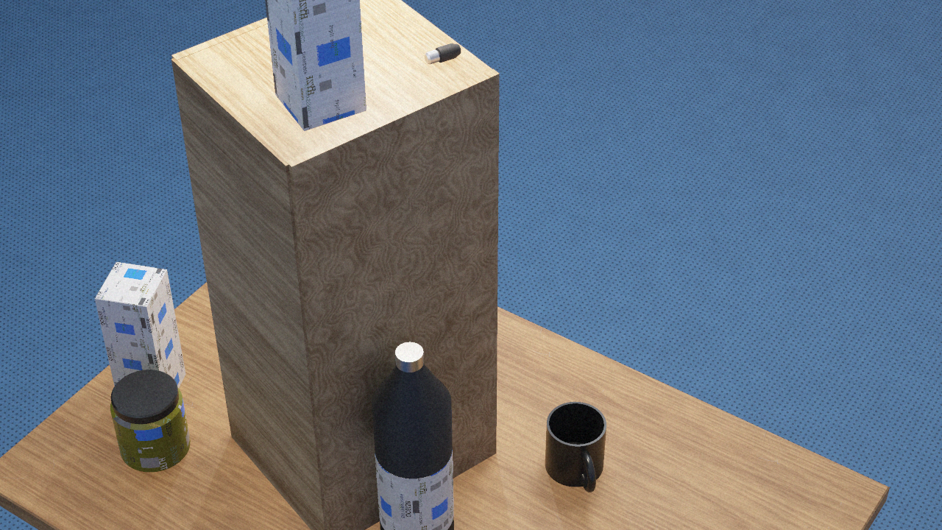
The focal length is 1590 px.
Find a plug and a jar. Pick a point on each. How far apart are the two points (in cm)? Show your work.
Plug: pixel (443, 54), depth ~ 161.3 cm
Jar: pixel (149, 420), depth ~ 191.5 cm
Gap in the image plane ~ 53.9 cm
Depth gap = 191.5 - 161.3 = 30.2 cm
Total distance = sqrt(gap in the image plane**2 + depth gap**2) = sqrt(53.9**2 + 30.2**2) = 61.8 cm
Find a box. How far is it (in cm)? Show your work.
Location: (139, 322)
Opposite edges: (102, 333), (175, 319)
Apparent size = sqrt((175 - 102)**2 + (333 - 319)**2) = 74 px
Real size ~ 9.3 cm
Distance from the camera = focal length * real size / apparent size = 1590 * 9.3 / 74 = 199.8 cm
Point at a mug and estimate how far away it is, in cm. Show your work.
Location: (572, 457)
Opposite edges: (571, 486), (578, 401)
Apparent size = sqrt((578 - 571)**2 + (486 - 401)**2) = 85 px
Real size ~ 10.4 cm
Distance from the camera = focal length * real size / apparent size = 1590 * 10.4 / 85 = 194.5 cm
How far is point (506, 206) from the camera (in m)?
3.33
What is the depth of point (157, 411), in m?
1.91
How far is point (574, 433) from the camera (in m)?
2.00
